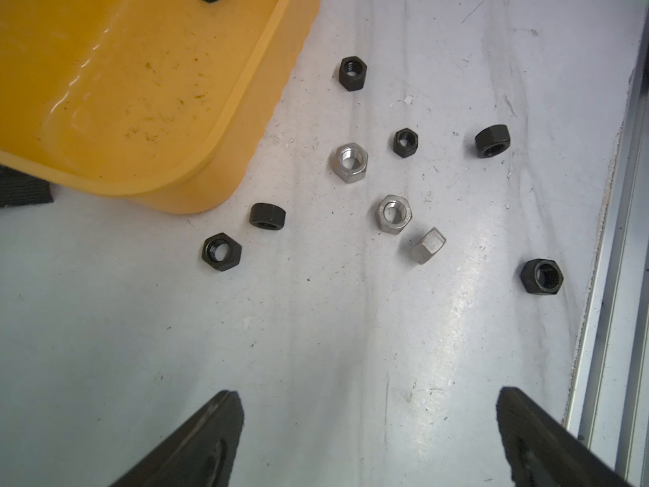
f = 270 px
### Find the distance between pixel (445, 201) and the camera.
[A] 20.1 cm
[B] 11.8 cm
[A] 20.1 cm

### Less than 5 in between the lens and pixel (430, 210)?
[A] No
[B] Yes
[A] No

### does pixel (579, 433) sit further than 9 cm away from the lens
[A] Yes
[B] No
[A] Yes

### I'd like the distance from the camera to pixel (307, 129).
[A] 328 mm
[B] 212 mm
[B] 212 mm

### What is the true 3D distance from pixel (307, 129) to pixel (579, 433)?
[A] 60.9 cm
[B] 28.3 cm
[B] 28.3 cm

